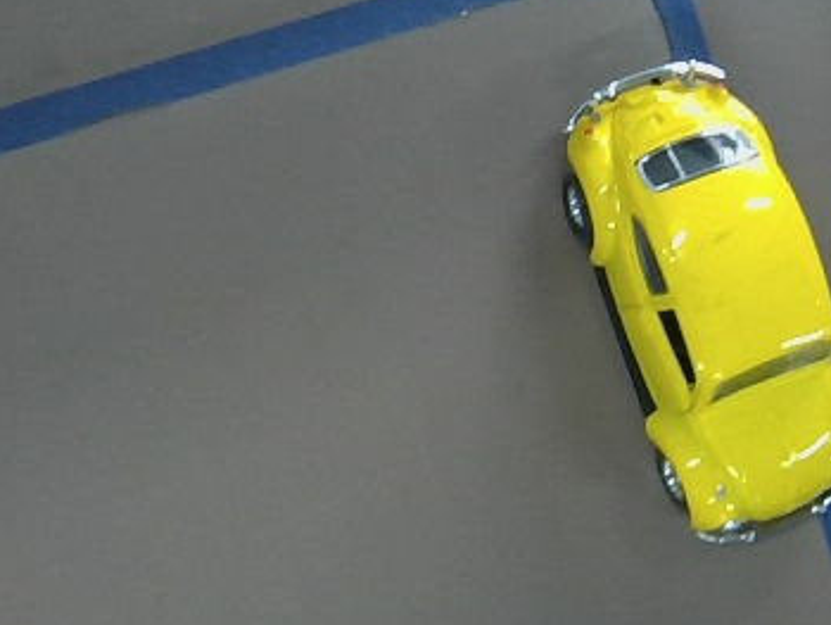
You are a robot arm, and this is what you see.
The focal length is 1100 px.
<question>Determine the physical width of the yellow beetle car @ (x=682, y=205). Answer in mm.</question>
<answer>About 48mm.</answer>
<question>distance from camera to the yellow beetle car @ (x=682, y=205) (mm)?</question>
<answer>About 237mm.</answer>
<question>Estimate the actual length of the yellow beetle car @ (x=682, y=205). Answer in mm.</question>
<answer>About 110mm.</answer>
